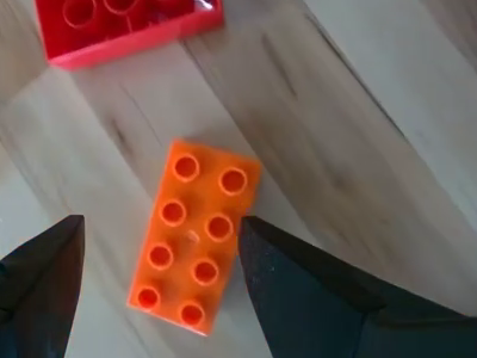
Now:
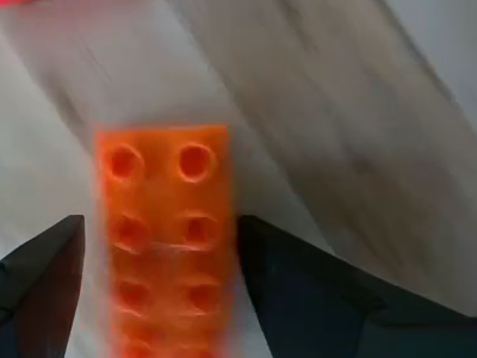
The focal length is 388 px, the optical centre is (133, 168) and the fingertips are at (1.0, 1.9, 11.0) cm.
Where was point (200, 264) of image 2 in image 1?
[220, 251]
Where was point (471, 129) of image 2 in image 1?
[419, 157]
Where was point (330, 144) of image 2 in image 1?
[315, 167]
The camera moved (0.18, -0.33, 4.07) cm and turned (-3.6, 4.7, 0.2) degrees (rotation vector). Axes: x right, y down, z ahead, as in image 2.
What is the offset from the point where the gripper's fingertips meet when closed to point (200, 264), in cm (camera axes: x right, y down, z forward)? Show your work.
In image 1: (220, 251)
Lens distortion: small
Corrected for the turn = (220, 251) rotated by (3.6, -4.7, -0.2) degrees = (187, 225)
Parallax in y = 225 - 264 = -39 px
Pixels from centre = 225 - 168 = 57 px
Depth = (focal length × move down - pixels from centre × move ahead) / parallax = (388 × (-0.33) - 57 × 4.07) / (-39) = (-128.04 - 231.99) / (-39) = -360.03 / (-39) = 9.2 cm
Right of the camera = (x - centre x) × depth / focal length = (200 - 133) × 9.2 / 388 = 1.6 cm
Down from the camera = (y - centre y) × depth / focal length = (264 - 168) × 9.2 / 388 = 2.3 cm
From the fingertips = (right, down, depth) - fingertips = (1.6, 2.3, 9.2) - (1.0, 1.9, 11.0) = (0.6, 0.4, -1.8) cm
Is that point where the fingertips would close? yes
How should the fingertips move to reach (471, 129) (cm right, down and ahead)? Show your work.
In image 1: (419, 157)
Lens distortion: small
Corrected for the turn = (419, 157) rotated by (3.6, -4.7, -0.2) degrees = (373, 133)
Parallax in x = 373 - 471 = -98 px
Pixels from centre = 373 - 133 = 240 px
Depth = (focal length × move right - pixels from centre × move ahead) / parallax = (388 × 0.18 - 240 × 4.07) / (-98) = (69.84 - 976.8) / (-98) = -906.96 / (-98) = 9.3 cm
Right of the camera = (x - centre x) × depth / focal length = (471 - 133) × 9.3 / 388 = 8.1 cm
Down from the camera = (y - centre y) × depth / focal length = (129 - 168) × 9.3 / 388 = -0.9 cm
From the fingertips = (right, down, depth) - fingertips = (8.1, -0.9, 9.3) - (1.0, 1.9, 11.0) = (7.1, -2.8, -1.7) cm
Is that point where the fingertips would close? no
